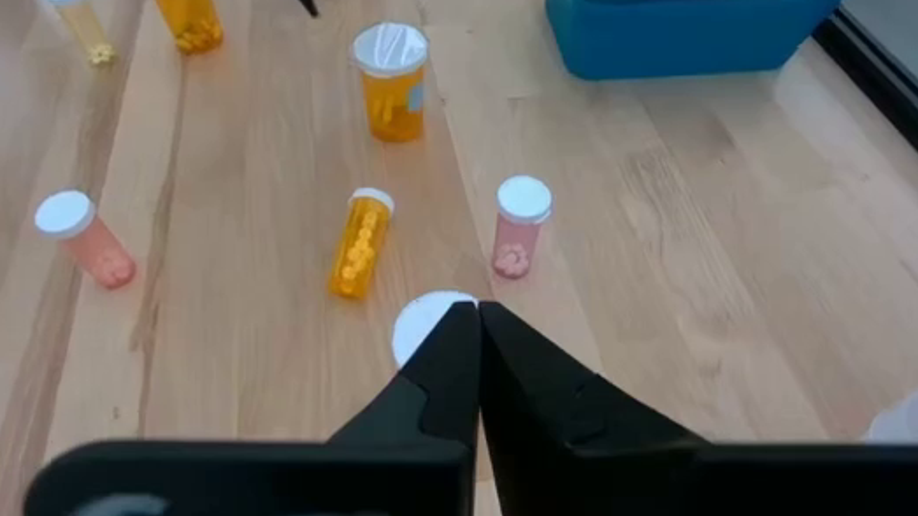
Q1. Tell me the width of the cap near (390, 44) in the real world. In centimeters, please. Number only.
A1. 4.6

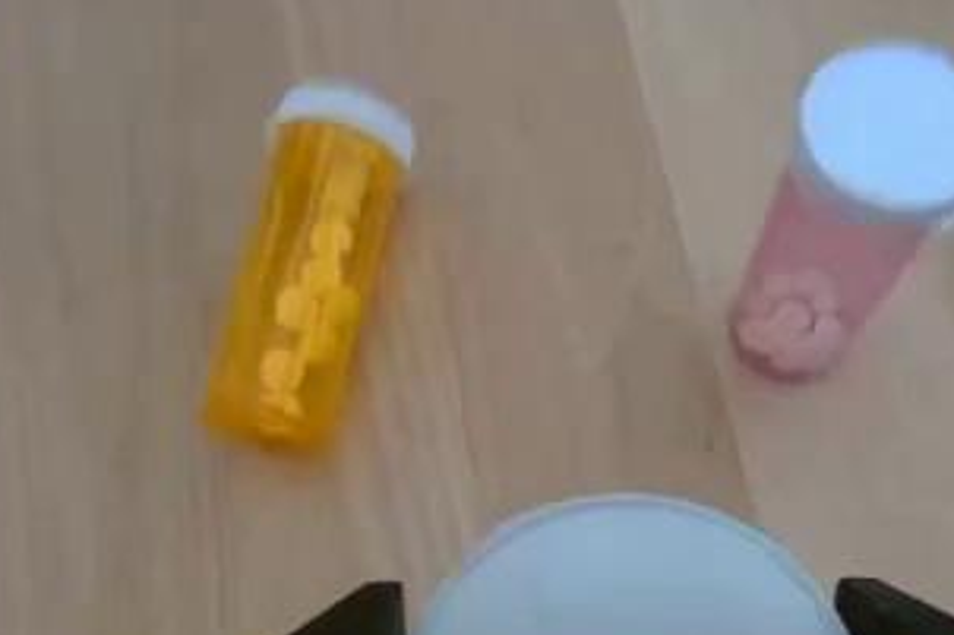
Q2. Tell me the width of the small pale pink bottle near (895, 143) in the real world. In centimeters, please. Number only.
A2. 2.2

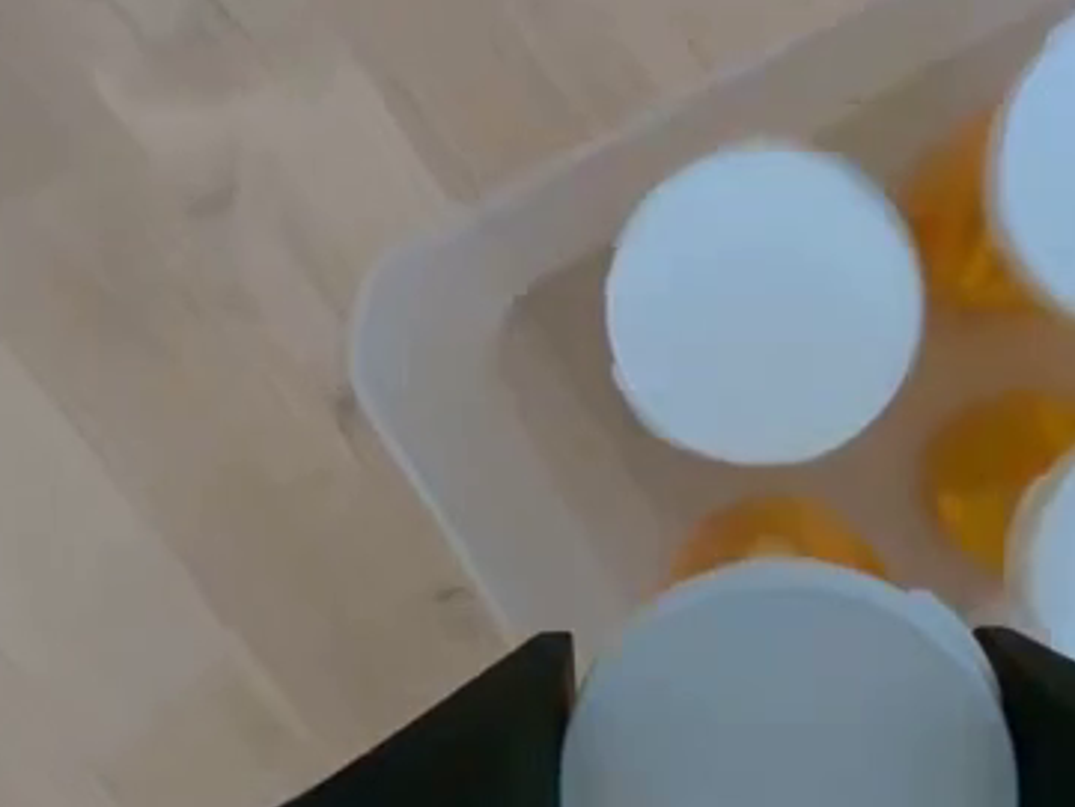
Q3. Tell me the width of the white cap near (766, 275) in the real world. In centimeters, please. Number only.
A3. 4.4

